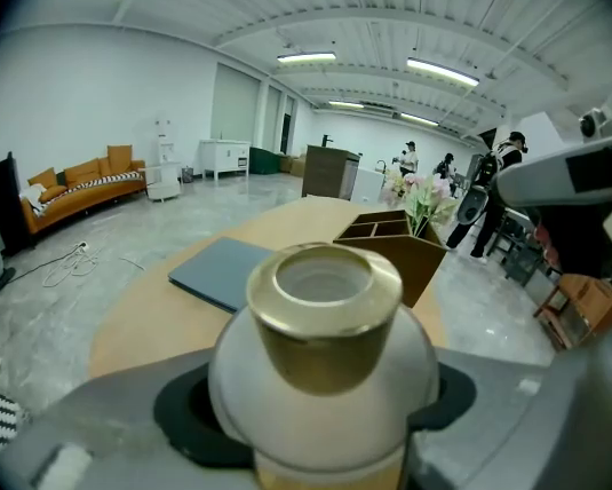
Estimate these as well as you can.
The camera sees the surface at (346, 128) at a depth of 176.4 inches.
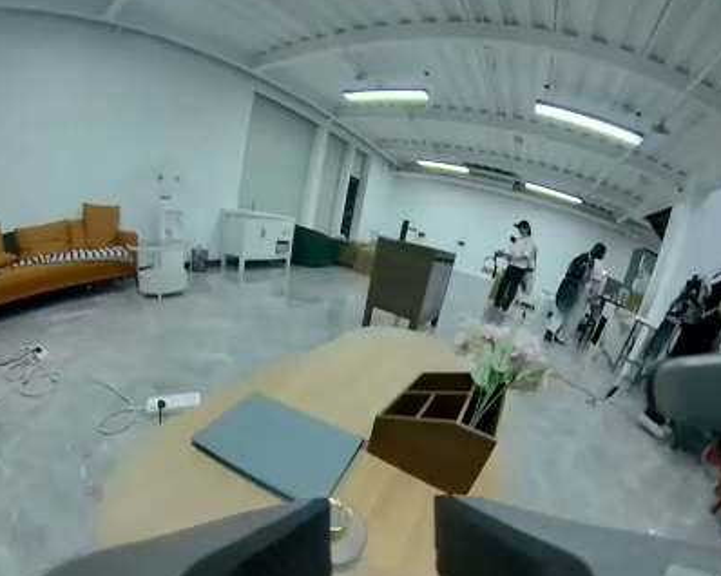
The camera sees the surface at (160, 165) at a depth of 102.1 inches.
